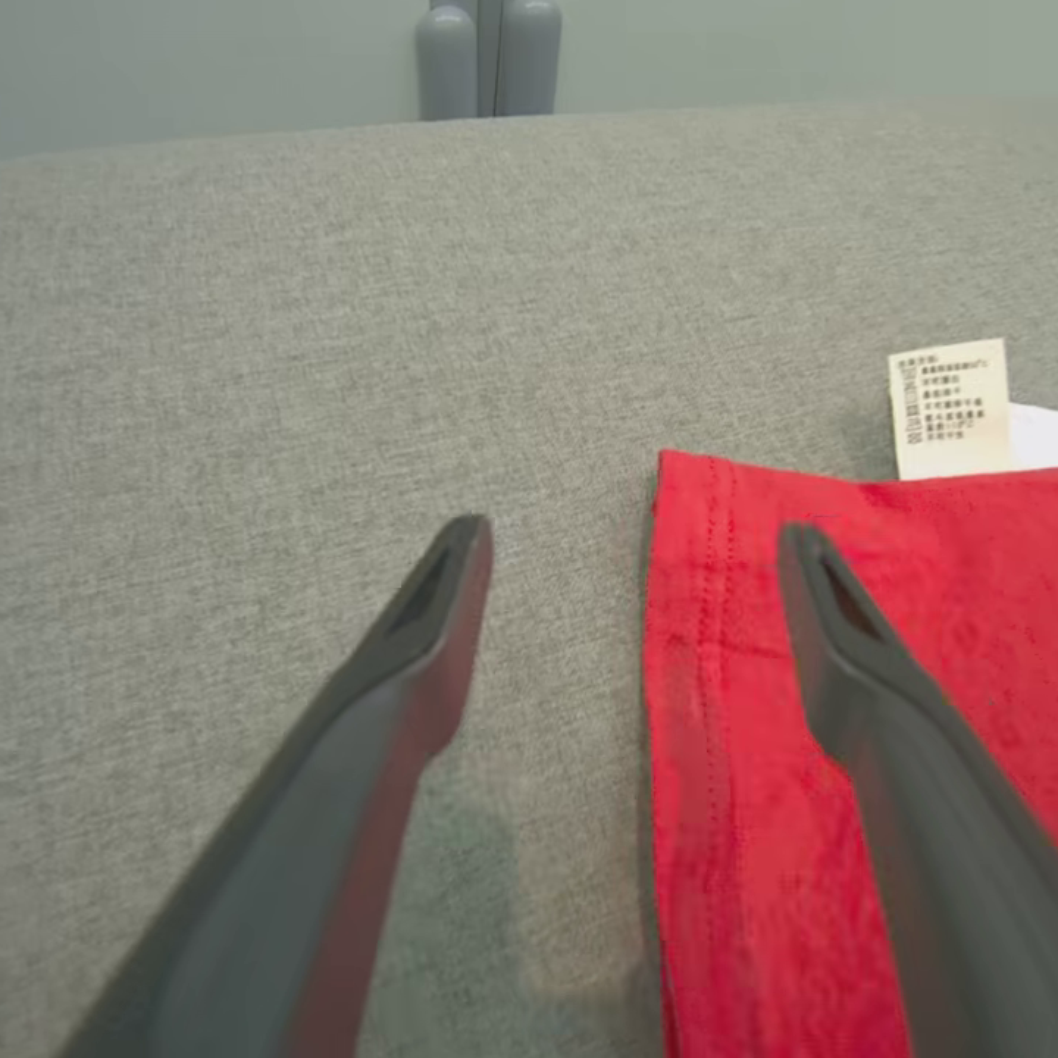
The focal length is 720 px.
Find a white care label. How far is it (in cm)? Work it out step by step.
Position in the image: (948, 387)
Edge pixels: (945, 345), (957, 475)
Span in pixels = sqrt((957 - 945)^2 + (475 - 345)^2) = 131 px
Actual span ≈ 2.9 cm
Depth = focal length * actual span / span in pixels = 720 * 2.9 / 131 = 15.9 cm
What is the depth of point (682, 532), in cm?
15.3
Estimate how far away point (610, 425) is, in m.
0.171
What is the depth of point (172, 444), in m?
0.148
